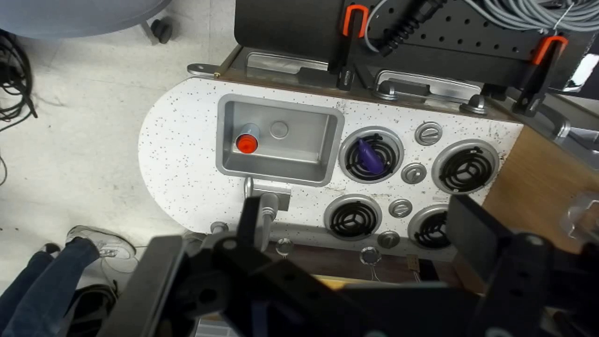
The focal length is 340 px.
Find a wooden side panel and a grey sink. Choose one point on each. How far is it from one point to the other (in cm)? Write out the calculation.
Wooden side panel: at (538, 172), depth ≈ 63.3 cm
Grey sink: at (281, 178), depth ≈ 75.4 cm
Gap across the image ≈ 47.9 cm
Depth gap = 75.4 − 63.3 = 12.1 cm
Total distance = √(gap across the image² + depth gap²) = √(47.9² + 12.1²) = 49.4 cm
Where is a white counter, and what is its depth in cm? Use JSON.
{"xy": [178, 150], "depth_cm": 73.3}
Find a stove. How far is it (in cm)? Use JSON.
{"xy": [389, 192], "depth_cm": 77.5}
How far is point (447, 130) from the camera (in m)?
0.69
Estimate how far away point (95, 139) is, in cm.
131.6
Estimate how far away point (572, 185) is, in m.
0.56
